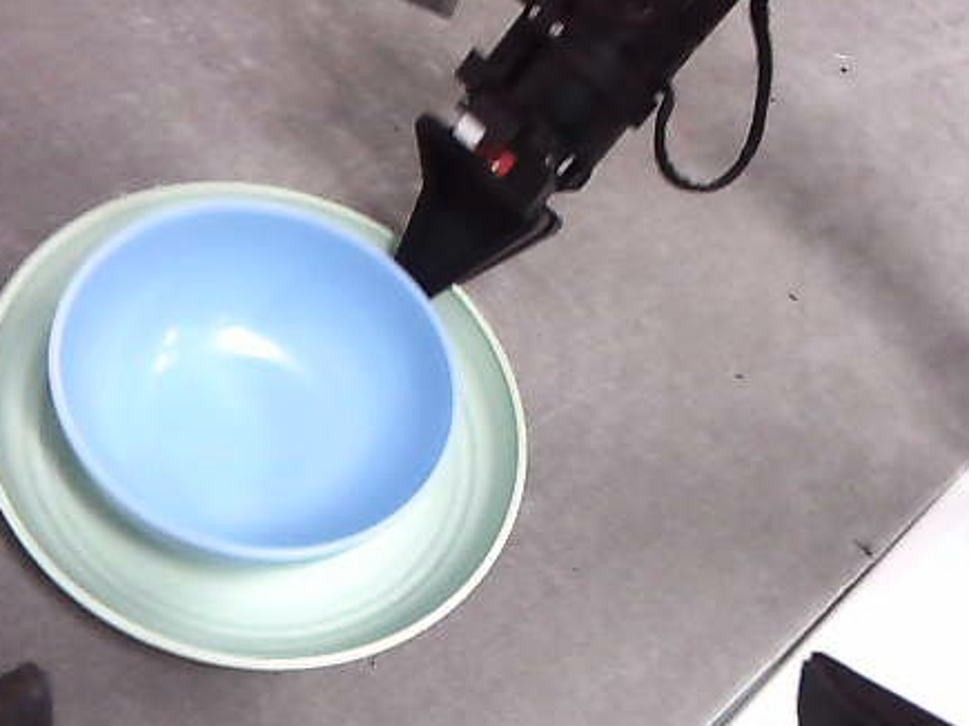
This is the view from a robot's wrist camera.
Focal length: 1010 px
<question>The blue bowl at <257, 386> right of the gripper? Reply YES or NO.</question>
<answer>NO.</answer>
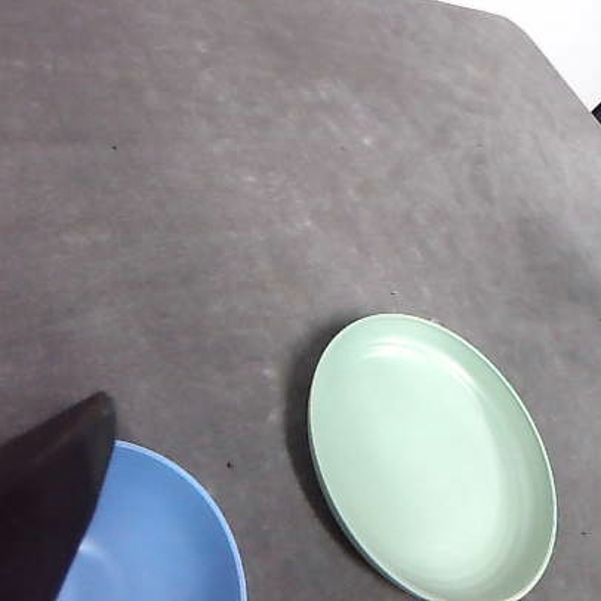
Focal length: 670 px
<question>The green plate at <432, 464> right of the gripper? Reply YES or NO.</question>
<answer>YES.</answer>
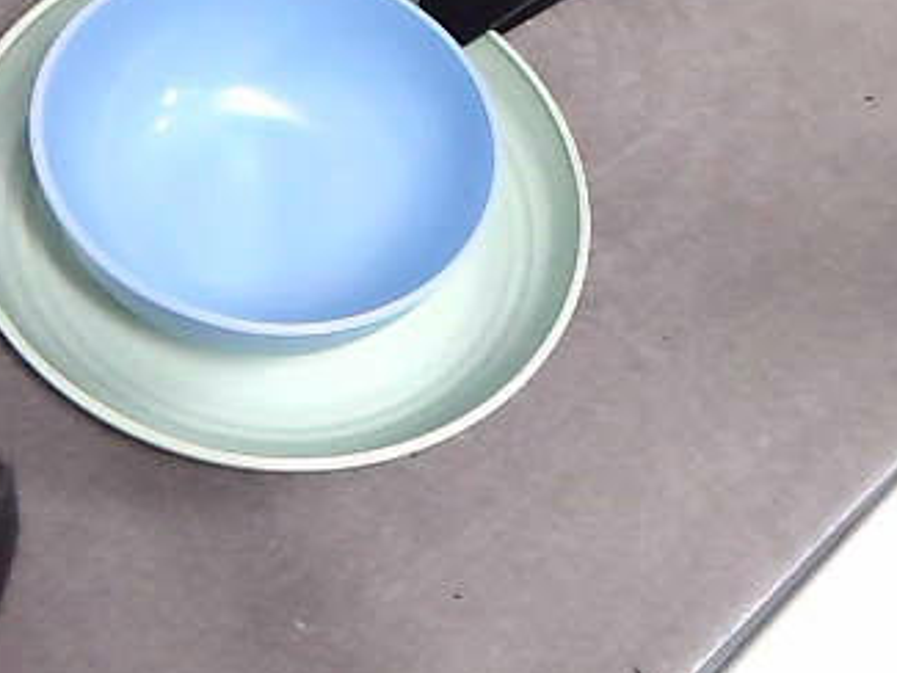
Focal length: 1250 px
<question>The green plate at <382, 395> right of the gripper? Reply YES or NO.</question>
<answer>NO.</answer>
